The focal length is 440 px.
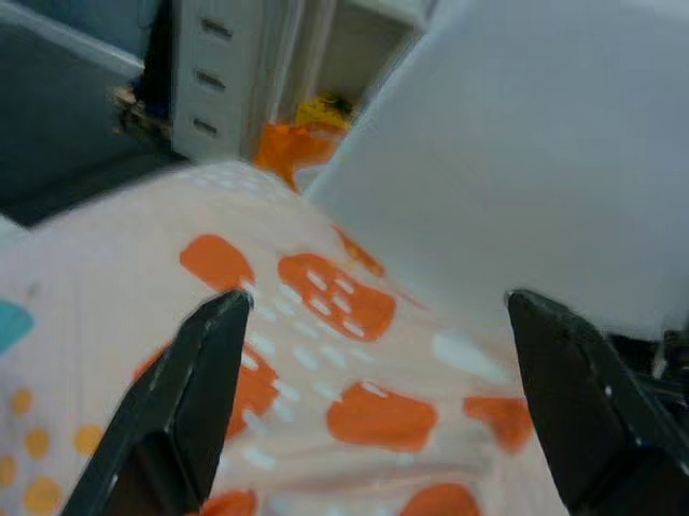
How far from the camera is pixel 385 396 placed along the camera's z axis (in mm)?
285

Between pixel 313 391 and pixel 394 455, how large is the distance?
0.06 m

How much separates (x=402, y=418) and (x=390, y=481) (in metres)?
0.04

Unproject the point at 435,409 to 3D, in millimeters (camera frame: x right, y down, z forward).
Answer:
(57, 99, 283)

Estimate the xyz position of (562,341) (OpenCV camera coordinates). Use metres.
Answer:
(0.043, 0.017, 0.086)

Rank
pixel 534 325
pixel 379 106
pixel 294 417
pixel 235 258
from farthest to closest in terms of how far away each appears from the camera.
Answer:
1. pixel 379 106
2. pixel 235 258
3. pixel 294 417
4. pixel 534 325

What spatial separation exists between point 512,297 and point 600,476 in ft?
0.15

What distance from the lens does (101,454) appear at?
66mm

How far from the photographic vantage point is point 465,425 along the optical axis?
274 mm

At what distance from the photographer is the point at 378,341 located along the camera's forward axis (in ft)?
1.09

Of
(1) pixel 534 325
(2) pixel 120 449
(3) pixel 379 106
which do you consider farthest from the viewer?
(3) pixel 379 106

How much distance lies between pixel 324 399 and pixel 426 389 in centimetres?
7.6

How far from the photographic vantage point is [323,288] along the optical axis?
14.12 inches

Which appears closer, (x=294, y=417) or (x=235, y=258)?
(x=294, y=417)

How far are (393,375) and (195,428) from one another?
0.24 m

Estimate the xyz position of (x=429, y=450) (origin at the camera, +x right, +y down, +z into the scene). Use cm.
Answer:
(4.7, 11.3, 25.1)

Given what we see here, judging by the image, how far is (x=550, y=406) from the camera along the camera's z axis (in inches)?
3.41

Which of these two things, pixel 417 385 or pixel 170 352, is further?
pixel 417 385

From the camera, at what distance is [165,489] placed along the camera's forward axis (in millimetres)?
70

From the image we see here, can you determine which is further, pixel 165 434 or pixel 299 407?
pixel 299 407

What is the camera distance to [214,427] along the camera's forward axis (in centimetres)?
8.4

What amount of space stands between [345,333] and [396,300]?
0.07 m

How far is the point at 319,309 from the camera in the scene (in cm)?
33.9
